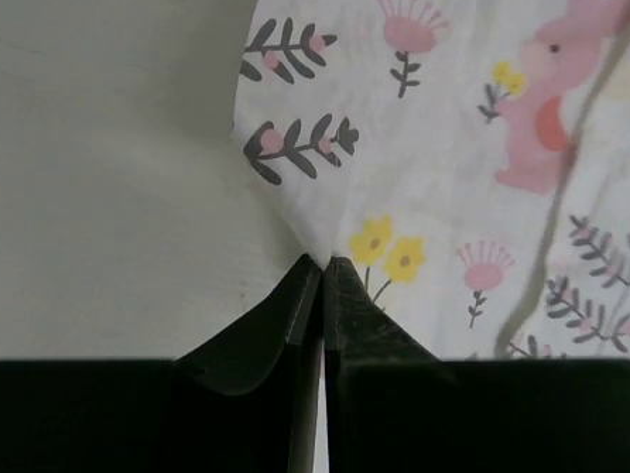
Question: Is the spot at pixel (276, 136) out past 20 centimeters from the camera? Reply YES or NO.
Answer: NO.

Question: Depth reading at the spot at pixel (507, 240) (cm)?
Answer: 19.4 centimeters.

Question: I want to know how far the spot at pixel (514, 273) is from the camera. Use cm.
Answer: 19.9 centimeters.

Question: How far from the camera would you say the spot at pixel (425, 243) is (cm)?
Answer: 18.9 centimeters.

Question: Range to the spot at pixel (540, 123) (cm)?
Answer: 17.9 centimeters.

